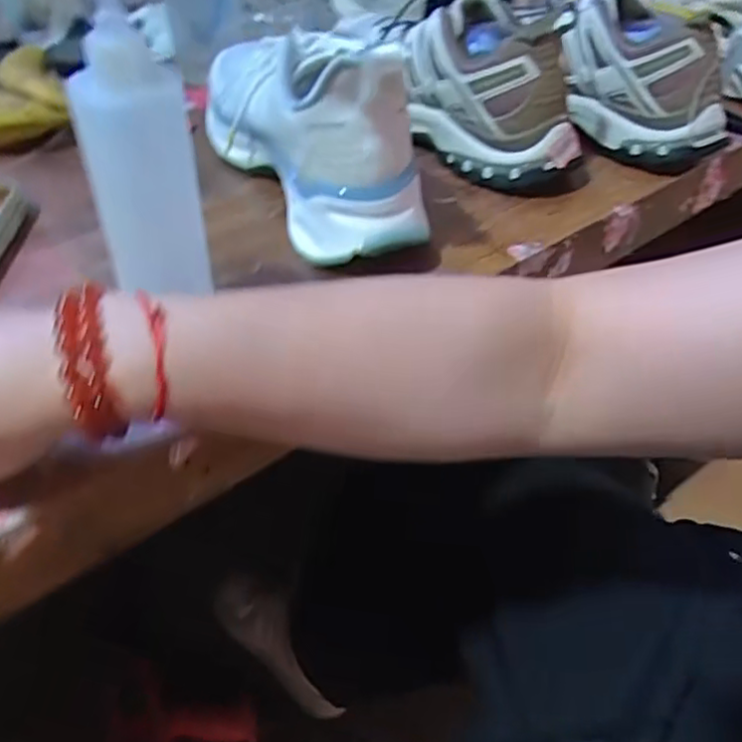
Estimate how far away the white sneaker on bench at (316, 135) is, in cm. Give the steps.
Edge pixels: (319, 32), (321, 267)
Actual size ≈ 16.3 cm
Size in pixels = √((321 − 319)² + (267 − 32)²) = 235 px
Focal length ≈ 670 px
Depth = focal length × actual size / size in pixels = 670 × 16.3 / 235 = 46.5 cm
